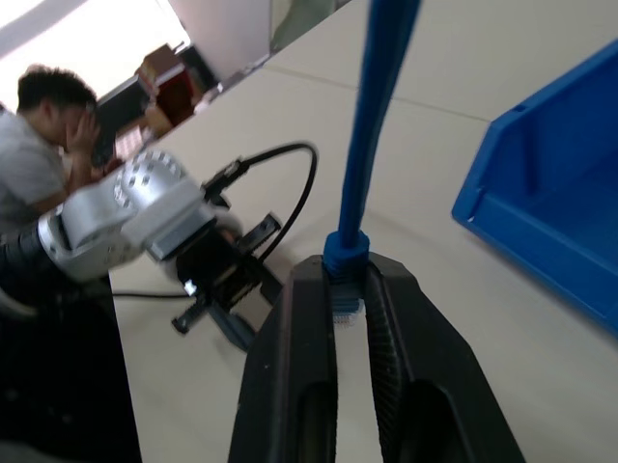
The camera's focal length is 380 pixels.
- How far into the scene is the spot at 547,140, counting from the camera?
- 22.5 centimetres
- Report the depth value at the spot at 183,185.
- 21.8 centimetres
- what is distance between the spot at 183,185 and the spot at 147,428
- 19.1 centimetres
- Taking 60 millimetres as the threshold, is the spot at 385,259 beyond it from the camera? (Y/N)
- Y
